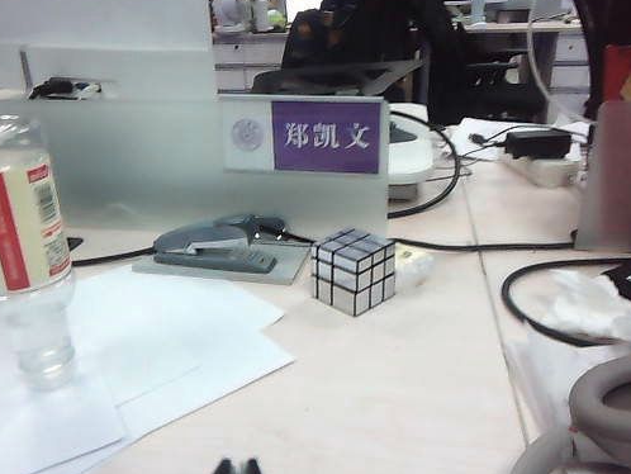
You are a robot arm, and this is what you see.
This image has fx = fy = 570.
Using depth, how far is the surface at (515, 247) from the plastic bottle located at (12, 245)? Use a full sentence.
Taking depth into account, the surface at (515, 247) and the plastic bottle located at (12, 245) are 508 millimetres apart.
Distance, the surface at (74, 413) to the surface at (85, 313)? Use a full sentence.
A straight line from the surface at (74, 413) to the surface at (85, 313) would be 146 millimetres long.
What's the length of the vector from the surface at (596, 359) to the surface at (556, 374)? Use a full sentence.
A string stretched from the surface at (596, 359) to the surface at (556, 374) would measure 47 millimetres.
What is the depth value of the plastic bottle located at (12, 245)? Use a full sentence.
The depth at the plastic bottle located at (12, 245) is 373 millimetres.
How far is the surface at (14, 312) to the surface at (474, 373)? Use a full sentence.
The real-world distance between the surface at (14, 312) and the surface at (474, 373) is approximately 341 millimetres.
